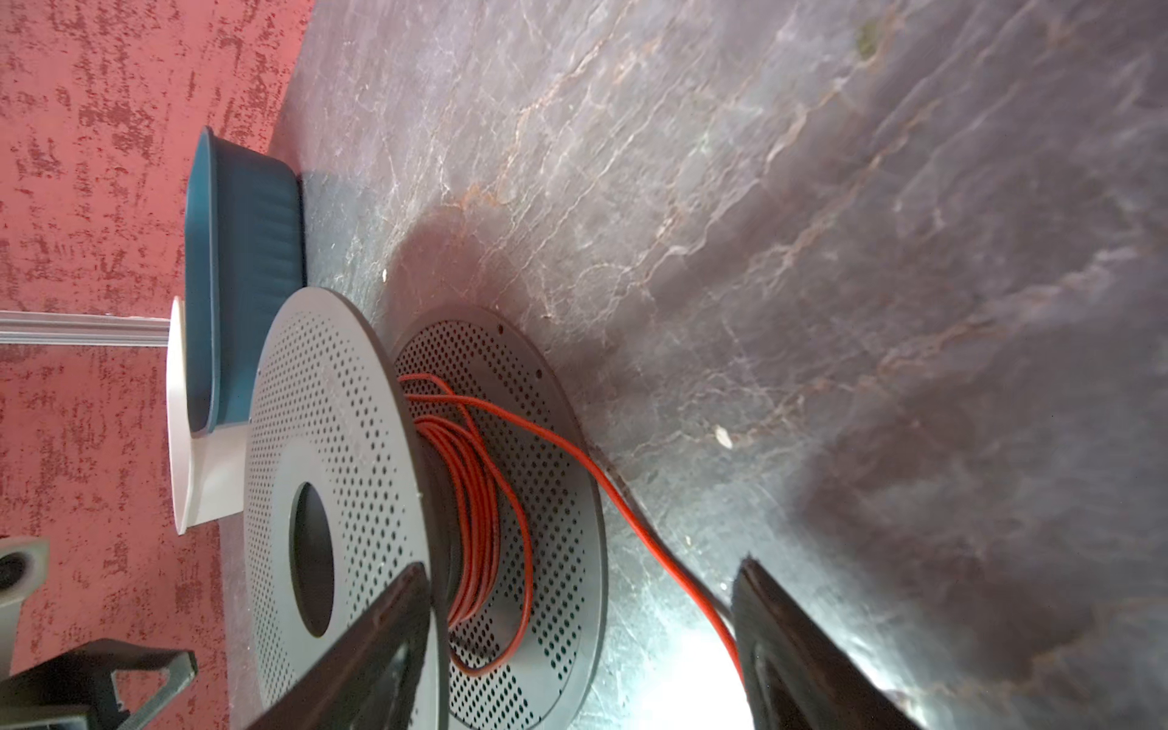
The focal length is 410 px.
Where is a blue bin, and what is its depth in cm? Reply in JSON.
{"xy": [245, 224], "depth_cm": 33.3}
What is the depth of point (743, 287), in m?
0.115
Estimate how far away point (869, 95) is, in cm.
9.6
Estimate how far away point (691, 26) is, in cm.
12.6
